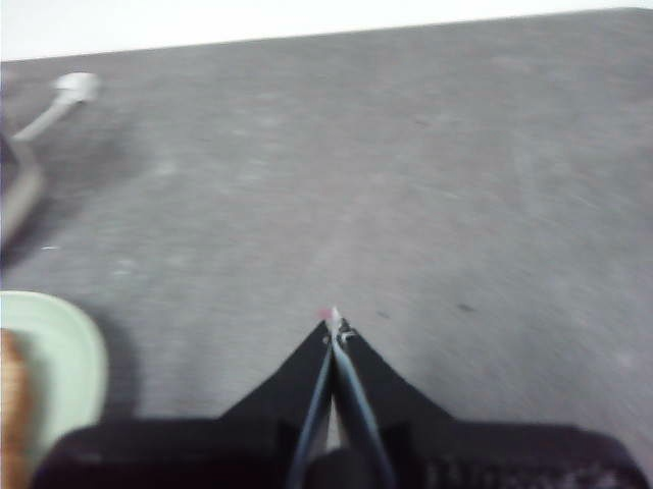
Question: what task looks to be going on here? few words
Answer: unclear, gripper closed over bare surface

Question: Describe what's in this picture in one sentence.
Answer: A dark two-fingered gripper points at a mostly bare, worn grey surface, with a pale green plate holding something brown at the lower left and a blurry object with a white protruding part at the upper left.

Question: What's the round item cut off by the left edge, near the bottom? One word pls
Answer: plate

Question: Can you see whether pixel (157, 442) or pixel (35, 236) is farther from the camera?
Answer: pixel (35, 236)

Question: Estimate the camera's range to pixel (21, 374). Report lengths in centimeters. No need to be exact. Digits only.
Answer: 26

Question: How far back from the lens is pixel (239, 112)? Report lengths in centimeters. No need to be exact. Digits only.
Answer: 53

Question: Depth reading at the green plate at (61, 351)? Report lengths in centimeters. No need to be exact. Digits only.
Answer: 29

